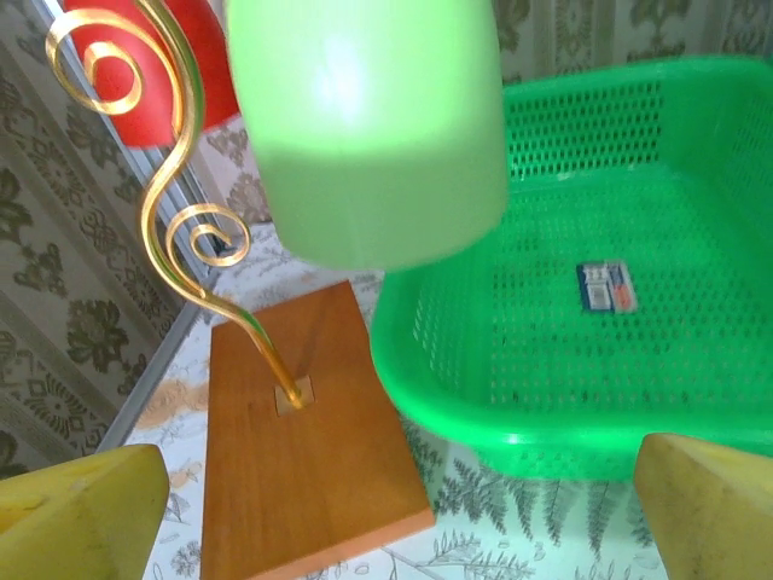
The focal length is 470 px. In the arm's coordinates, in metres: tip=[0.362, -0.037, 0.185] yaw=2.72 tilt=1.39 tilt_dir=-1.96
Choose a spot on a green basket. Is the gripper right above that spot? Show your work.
Green basket: pixel (417, 364)
Going straight down, the gripper lands: below the image
Offset right in the image ≈ -0.004 m
Offset up in the image ≈ 0.100 m
Image right, in the arm's axes = (cos(yaw), sin(yaw)) = (cos(2.72), sin(2.72)) = (-0.912, 0.409)
Image up, in the arm's axes = (-sin(yaw), cos(yaw)) = (-0.409, -0.912)
Move = offset right × image right + offset up × image up = -0.004 × (-0.912, 0.409) + 0.100 × (-0.409, -0.912) = (-0.037, -0.093) m
New position = tip + move = (0.362, -0.037) + (-0.037, -0.093) = (0.325, -0.130) m
Distance to move = √((-0.037)² + (-0.093)²) = 0.100 m
Lined up (within 0.02 m)? 0.100 ≥ 0.02, so no
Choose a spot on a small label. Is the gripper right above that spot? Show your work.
Small label: pixel (604, 289)
Going straight down, the gripper lands: below the image
Offset right in the image ≈ 0.126 m
Offset up in the image ≈ 0.219 m
Image right, in the arm's axes = (cos(yaw), sin(yaw)) = (cos(2.72), sin(2.72)) = (-0.912, 0.409)
Image up, in the arm's axes = (-sin(yaw), cos(yaw)) = (-0.409, -0.912)
Move = offset right × image right + offset up × image up = 0.126 × (-0.912, 0.409) + 0.219 × (-0.409, -0.912) = (-0.204, -0.148) m
New position = tip + move = (0.362, -0.037) + (-0.204, -0.148) = (0.158, -0.185) m
Distance to move = √((-0.204)² + (-0.148)²) = 0.252 m
Lined up (within 0.02 m)? 0.252 ≥ 0.02, so no
